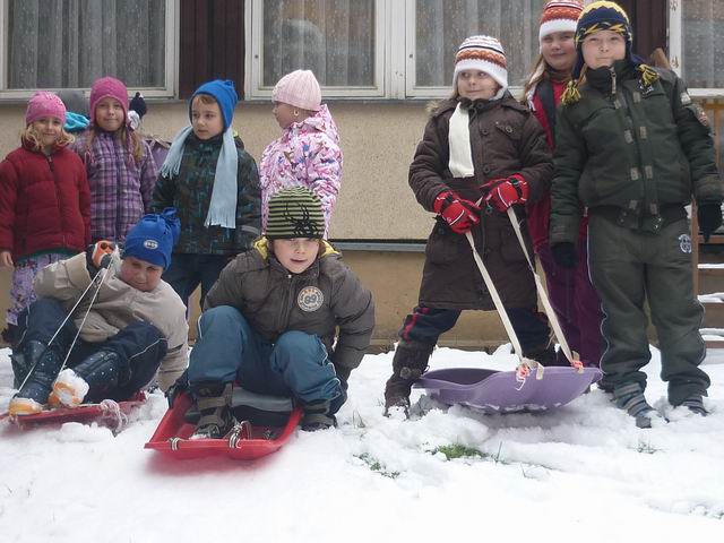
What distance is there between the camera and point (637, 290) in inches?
154

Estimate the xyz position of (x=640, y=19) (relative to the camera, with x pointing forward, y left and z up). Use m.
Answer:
(6.48, -1.82, 1.64)

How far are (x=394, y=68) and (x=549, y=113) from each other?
2.53m

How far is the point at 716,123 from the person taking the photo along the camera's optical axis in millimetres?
6344

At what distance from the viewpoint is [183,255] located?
4.81 meters

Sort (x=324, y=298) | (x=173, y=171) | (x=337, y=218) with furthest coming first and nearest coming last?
(x=337, y=218) > (x=173, y=171) > (x=324, y=298)

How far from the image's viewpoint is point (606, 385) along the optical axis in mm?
3975

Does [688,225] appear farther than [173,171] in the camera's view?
No

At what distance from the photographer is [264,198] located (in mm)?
5008

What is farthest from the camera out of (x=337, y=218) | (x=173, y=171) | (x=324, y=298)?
(x=337, y=218)

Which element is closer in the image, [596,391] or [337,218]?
[596,391]

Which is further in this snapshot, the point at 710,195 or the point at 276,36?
the point at 276,36

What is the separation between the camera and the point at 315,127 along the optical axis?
4.93m

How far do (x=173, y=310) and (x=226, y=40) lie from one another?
9.82 feet

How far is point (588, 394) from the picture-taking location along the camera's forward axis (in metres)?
4.01

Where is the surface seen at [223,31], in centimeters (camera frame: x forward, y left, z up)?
(666, 93, 161)

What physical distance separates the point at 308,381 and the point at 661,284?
144cm

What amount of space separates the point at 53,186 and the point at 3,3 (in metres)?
2.64

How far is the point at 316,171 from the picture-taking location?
482 centimetres

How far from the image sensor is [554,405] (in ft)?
12.4

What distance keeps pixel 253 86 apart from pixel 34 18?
5.53ft

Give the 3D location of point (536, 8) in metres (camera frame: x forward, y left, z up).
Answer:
(6.74, -1.19, 1.79)

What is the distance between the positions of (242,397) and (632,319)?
1549mm
